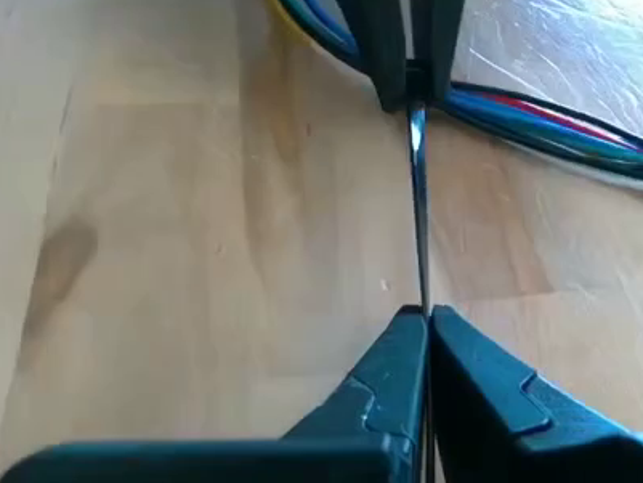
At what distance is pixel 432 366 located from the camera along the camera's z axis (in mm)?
85

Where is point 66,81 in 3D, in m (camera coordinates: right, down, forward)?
(-0.069, -0.044, 0.150)

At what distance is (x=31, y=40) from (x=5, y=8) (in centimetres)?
1.9

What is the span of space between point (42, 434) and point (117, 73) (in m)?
0.099

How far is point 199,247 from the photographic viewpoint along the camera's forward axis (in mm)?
121

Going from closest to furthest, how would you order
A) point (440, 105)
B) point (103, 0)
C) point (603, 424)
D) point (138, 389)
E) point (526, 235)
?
point (603, 424), point (138, 389), point (526, 235), point (440, 105), point (103, 0)

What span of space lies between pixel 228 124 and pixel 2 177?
5.4 cm

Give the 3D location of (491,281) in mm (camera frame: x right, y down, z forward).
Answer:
(40, 9, 119)

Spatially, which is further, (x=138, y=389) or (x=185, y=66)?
(x=185, y=66)

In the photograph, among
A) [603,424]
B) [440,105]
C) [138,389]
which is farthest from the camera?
[440,105]

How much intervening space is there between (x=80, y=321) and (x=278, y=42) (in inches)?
4.00

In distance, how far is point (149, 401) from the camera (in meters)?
0.102

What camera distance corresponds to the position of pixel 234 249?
0.121 meters

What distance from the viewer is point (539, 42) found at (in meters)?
0.174

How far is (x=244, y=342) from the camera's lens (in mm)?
109

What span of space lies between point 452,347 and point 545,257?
0.056m

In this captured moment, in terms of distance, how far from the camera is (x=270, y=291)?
116 mm

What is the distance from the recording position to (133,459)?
3.5cm

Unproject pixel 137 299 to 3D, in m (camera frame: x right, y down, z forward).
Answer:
(-0.038, 0.012, 0.114)

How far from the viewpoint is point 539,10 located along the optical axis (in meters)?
0.185

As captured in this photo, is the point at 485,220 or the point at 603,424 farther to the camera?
the point at 485,220

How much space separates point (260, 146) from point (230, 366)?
6.0 centimetres

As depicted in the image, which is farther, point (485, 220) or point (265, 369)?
point (485, 220)
